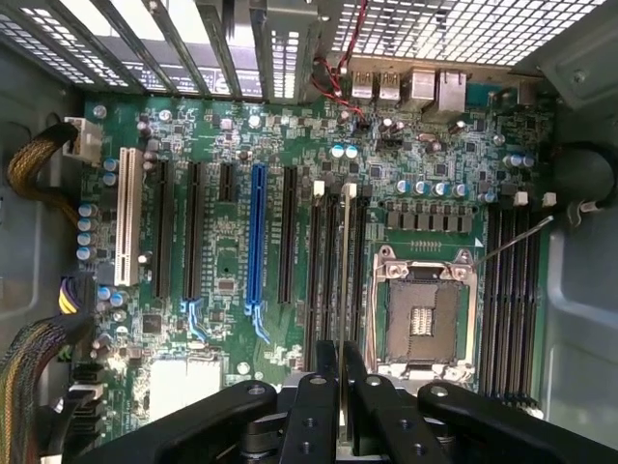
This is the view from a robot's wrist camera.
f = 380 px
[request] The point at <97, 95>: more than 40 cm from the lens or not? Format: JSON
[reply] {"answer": false}
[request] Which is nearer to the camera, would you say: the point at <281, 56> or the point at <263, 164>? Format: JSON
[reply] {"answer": "point at <281, 56>"}
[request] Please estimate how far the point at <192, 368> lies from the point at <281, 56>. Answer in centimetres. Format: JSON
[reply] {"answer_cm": 19.6}
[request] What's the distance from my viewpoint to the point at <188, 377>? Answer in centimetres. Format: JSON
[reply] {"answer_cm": 24.8}
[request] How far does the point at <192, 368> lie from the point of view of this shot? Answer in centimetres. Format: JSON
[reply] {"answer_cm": 24.9}
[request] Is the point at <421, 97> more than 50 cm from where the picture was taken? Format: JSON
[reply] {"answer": false}
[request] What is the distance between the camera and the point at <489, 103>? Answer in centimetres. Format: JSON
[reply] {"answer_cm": 26.3}
